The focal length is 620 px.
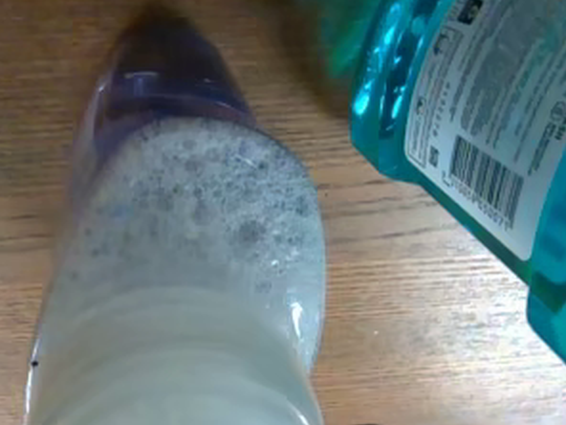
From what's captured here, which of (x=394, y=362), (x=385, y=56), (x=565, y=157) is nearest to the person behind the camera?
(x=565, y=157)

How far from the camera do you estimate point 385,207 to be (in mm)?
217

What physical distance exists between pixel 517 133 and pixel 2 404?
0.198 metres

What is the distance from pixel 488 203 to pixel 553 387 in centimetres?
18.2

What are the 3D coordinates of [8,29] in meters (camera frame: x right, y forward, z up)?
(-0.077, 0.167, 0.051)

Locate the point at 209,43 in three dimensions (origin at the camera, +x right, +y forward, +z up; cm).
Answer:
(-2.2, 18.0, 4.9)

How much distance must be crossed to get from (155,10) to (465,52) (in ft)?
0.282

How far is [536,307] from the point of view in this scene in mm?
106

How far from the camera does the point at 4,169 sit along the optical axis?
182 mm

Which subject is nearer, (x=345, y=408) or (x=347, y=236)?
(x=347, y=236)

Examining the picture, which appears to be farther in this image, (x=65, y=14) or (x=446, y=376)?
(x=446, y=376)

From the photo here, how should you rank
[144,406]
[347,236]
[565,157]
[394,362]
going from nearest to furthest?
1. [144,406]
2. [565,157]
3. [347,236]
4. [394,362]

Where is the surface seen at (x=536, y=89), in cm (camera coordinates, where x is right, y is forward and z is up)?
(4.3, 11.3, 2.1)

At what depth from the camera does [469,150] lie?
0.127 m

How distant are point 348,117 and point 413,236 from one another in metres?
0.051

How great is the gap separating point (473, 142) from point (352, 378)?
14.4 cm

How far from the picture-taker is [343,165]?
0.207 meters

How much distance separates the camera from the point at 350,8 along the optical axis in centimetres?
18.6

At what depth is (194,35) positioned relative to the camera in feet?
0.587

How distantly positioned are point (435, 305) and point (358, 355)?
0.034 m

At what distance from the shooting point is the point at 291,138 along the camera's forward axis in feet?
0.653

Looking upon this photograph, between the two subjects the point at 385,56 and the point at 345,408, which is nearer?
the point at 385,56

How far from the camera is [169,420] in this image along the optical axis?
7.4 centimetres
